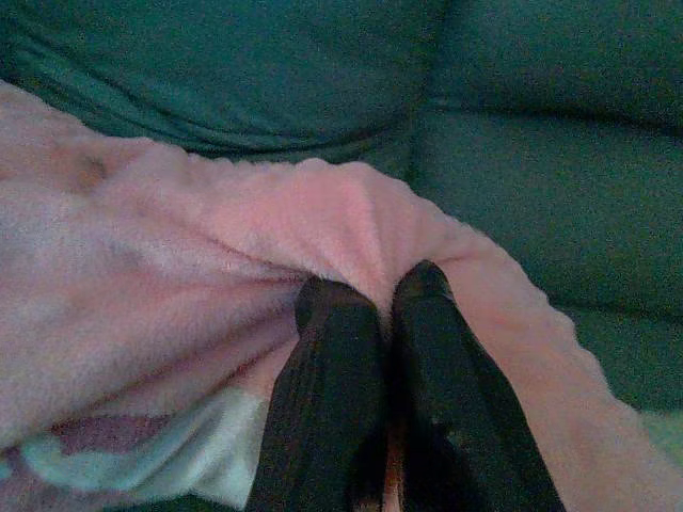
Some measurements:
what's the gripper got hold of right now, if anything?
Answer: It's pinching a soft pink blanket between its two black fingers.
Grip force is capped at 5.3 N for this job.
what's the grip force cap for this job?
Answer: The grip force cap is 5.3 N.
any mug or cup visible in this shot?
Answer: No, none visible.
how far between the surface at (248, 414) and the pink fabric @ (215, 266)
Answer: approx 33 millimetres
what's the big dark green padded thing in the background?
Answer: It looks like a couch.
